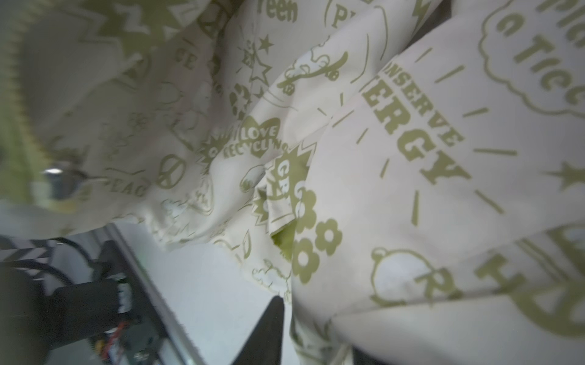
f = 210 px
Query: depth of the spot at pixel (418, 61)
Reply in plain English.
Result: Looking through the camera, the spot at pixel (418, 61) is about 0.084 m away.
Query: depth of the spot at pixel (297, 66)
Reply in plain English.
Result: Looking through the camera, the spot at pixel (297, 66) is about 0.125 m away.
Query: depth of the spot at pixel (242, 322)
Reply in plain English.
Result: Looking through the camera, the spot at pixel (242, 322) is about 0.199 m away.
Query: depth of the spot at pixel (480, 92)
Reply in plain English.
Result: Looking through the camera, the spot at pixel (480, 92) is about 0.069 m away.
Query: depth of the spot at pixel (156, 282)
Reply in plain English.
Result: Looking through the camera, the spot at pixel (156, 282) is about 0.267 m away.
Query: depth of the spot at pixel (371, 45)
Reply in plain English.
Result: Looking through the camera, the spot at pixel (371, 45) is about 0.104 m away.
